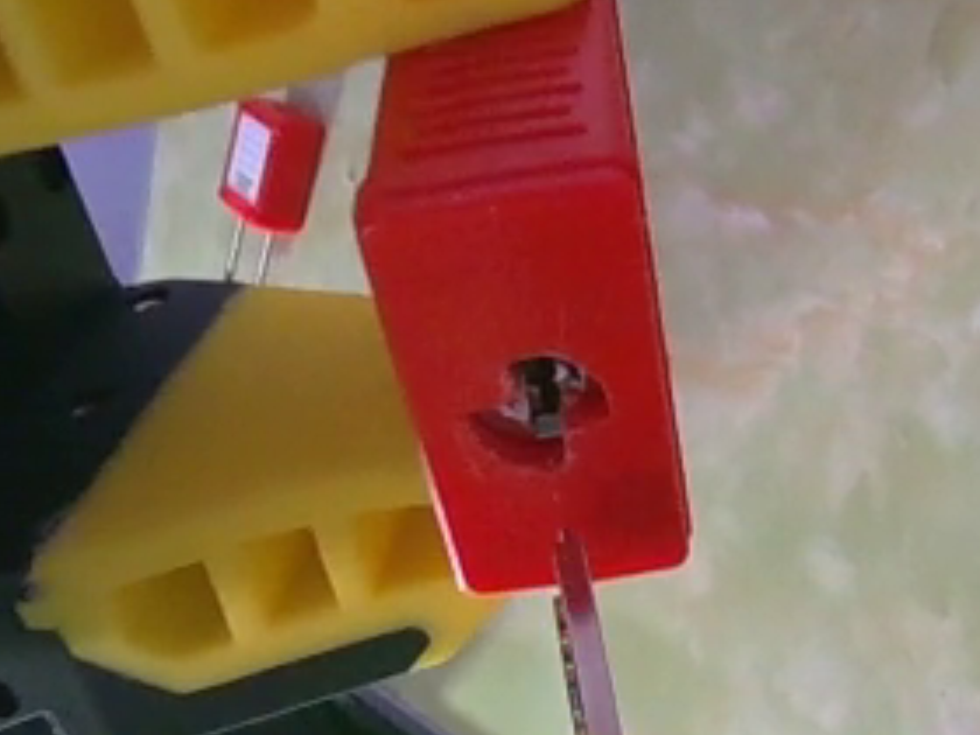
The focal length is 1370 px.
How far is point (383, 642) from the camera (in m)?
0.14
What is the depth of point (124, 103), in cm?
10.8
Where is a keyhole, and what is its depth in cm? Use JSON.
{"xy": [547, 393], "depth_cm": 10.6}
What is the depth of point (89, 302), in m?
0.17
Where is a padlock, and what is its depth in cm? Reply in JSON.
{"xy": [523, 285], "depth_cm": 9.7}
